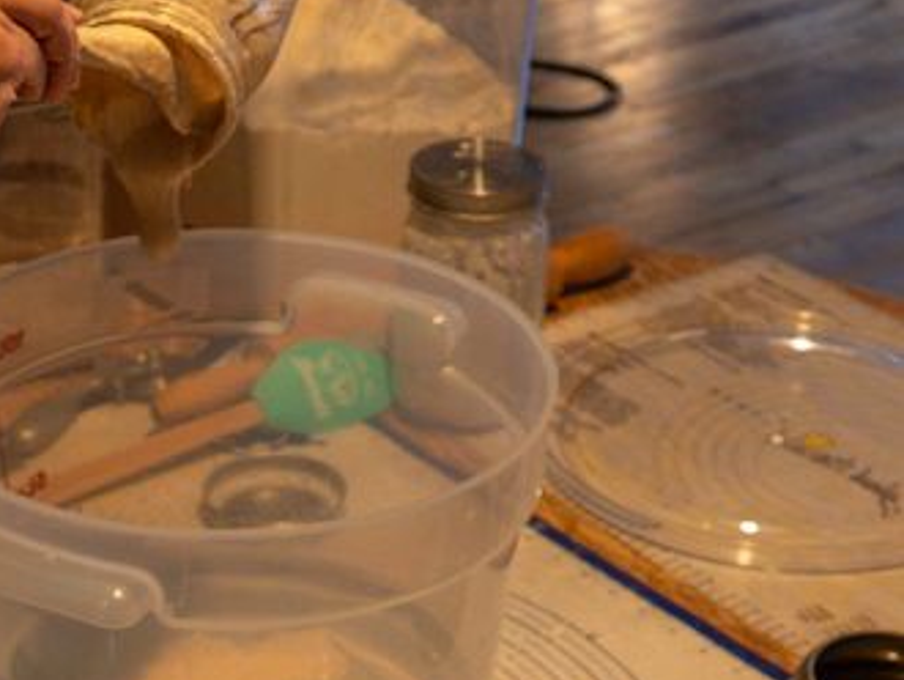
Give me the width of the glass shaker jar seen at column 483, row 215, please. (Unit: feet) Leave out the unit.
0.3
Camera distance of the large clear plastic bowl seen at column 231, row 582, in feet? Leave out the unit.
3.9
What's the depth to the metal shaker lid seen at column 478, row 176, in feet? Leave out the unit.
5.0
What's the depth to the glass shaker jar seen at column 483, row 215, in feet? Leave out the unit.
4.9
